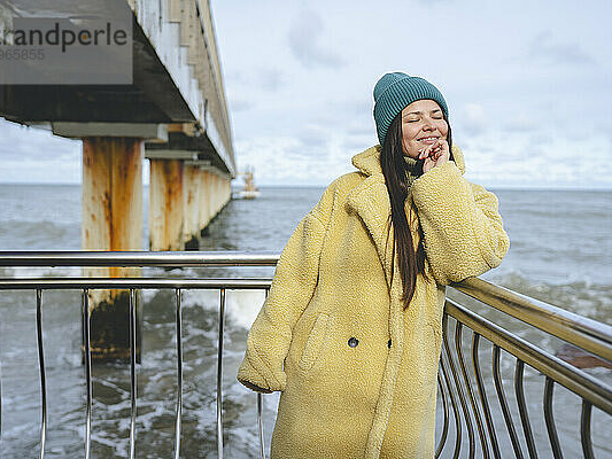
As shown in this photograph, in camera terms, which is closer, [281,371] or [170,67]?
[281,371]

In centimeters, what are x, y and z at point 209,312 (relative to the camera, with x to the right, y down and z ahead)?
(-156, 135, 978)

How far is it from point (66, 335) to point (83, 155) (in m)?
2.69

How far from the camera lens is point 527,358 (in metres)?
1.54

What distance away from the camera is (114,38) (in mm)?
3479

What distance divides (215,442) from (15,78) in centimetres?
349

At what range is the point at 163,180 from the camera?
14561 millimetres

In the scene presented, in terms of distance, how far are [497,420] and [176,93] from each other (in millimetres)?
4279

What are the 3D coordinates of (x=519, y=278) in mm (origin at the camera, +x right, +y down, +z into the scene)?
(6143, 1404, 17424)

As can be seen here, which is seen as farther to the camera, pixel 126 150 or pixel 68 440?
pixel 126 150

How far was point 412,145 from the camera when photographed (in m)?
1.79

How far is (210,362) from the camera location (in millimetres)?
7161

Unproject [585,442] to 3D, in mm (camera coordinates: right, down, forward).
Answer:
(602, 460, 1307)

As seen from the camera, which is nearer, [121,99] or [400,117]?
[400,117]

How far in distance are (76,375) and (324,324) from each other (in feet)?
17.7

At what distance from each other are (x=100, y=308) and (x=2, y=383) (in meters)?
1.22

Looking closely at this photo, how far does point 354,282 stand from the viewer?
1.76 meters

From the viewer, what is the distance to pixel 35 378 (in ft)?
20.6

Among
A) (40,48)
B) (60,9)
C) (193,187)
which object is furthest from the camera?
(193,187)

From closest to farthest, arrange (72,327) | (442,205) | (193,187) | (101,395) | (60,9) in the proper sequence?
(442,205) → (60,9) → (101,395) → (72,327) → (193,187)

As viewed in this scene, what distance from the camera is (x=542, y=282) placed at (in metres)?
16.9

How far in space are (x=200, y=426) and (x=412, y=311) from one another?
3.97 meters

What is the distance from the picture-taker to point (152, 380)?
20.6 feet
